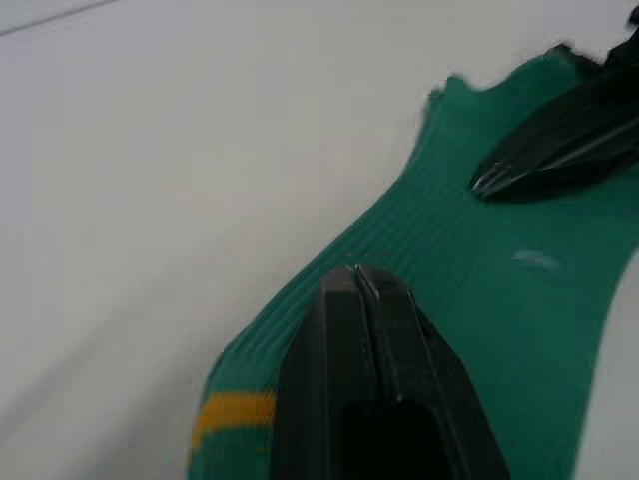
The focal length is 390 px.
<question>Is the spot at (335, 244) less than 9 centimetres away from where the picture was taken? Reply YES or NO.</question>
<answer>NO</answer>
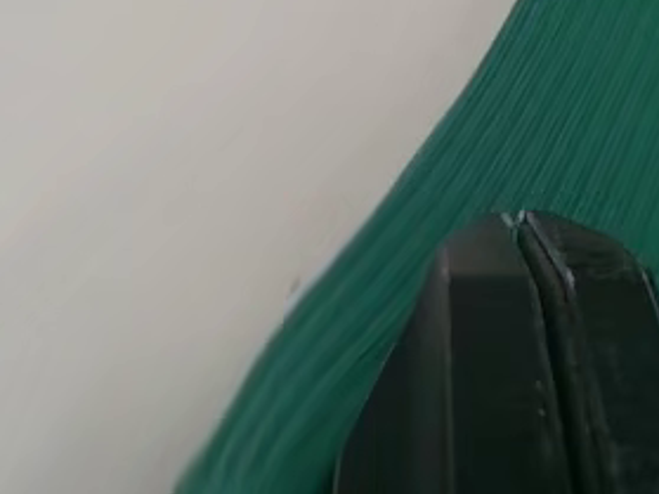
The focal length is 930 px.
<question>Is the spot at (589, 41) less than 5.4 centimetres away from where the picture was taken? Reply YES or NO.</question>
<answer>NO</answer>
